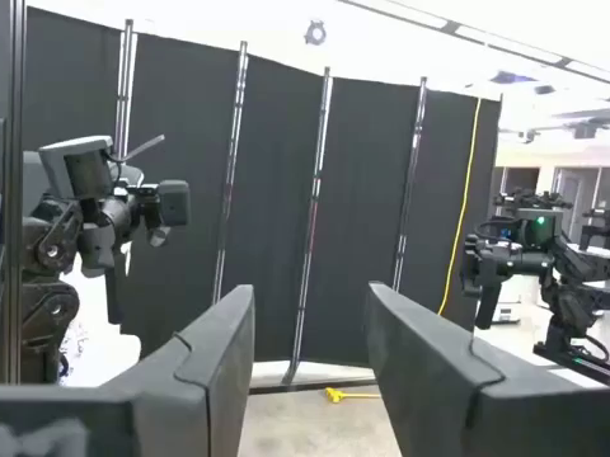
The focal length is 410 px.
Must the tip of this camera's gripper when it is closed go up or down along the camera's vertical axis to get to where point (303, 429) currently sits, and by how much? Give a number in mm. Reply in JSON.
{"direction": "down", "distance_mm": 865}

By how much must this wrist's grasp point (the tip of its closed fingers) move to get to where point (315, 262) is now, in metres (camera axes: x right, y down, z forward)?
(0.053, 0.171, 2.225)

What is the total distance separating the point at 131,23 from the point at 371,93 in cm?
127.1

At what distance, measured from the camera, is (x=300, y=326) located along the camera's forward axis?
2.341 meters

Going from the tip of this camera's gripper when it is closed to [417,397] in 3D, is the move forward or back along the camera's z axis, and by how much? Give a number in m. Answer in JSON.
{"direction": "back", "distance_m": 0.032}

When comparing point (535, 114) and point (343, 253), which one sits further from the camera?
point (535, 114)

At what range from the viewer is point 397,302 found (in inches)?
3.62

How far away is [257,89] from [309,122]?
0.333 metres

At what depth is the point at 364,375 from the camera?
2395 mm

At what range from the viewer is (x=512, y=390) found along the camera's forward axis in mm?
58

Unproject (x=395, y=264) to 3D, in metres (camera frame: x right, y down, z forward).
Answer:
(0.507, 0.206, 2.381)

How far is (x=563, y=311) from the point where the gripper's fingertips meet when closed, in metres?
0.839

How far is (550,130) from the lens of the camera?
463.3 cm

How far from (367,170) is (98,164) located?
1970 millimetres

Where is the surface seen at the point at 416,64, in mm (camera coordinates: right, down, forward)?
(852, -1277, 3273)

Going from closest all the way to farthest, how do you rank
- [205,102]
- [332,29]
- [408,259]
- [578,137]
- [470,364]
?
1. [470,364]
2. [205,102]
3. [408,259]
4. [332,29]
5. [578,137]

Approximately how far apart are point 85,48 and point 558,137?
15.350 feet

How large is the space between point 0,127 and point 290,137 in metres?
2.091

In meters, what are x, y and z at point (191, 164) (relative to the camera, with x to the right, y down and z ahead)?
(-0.574, -0.321, 2.018)

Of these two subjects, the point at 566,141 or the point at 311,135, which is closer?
the point at 311,135

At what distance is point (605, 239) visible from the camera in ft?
12.774

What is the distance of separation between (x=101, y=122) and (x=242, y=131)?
68.4cm

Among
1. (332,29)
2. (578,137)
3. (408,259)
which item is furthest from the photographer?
(578,137)

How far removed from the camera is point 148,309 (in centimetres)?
197.1

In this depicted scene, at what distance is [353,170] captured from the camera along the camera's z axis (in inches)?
91.41

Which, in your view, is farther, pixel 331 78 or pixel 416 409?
pixel 331 78

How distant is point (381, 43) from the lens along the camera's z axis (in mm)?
3135
